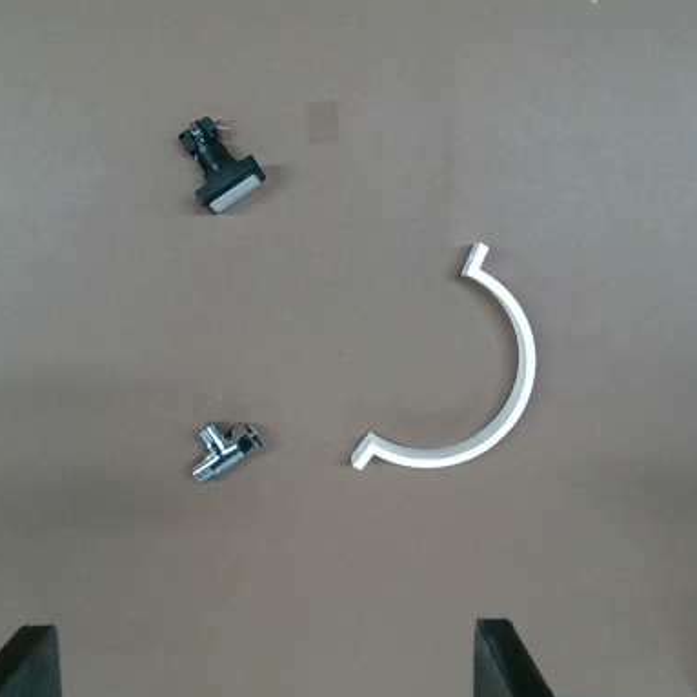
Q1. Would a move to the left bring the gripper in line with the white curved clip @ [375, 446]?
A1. Nope

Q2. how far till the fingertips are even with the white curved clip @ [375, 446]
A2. 379 millimeters

